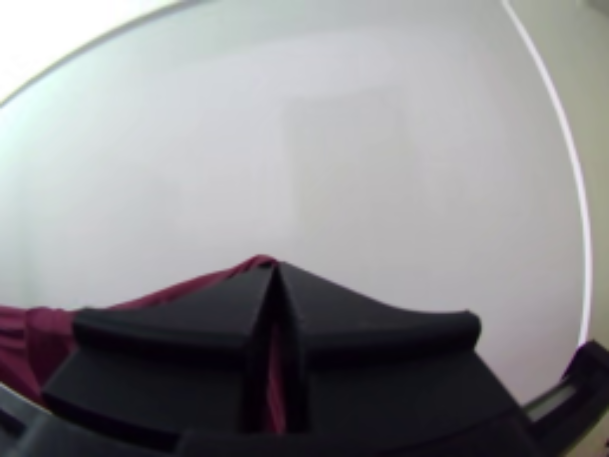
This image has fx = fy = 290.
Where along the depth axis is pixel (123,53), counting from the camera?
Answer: 51 cm.
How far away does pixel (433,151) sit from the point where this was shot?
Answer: 48 cm.
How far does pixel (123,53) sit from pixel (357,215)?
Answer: 66 cm.
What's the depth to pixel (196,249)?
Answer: 50 cm.
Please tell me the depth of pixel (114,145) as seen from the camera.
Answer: 51 cm.
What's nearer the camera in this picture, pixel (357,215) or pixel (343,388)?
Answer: Pixel (343,388).
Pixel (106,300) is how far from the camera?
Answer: 51 cm.
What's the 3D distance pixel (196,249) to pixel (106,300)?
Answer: 26 cm.
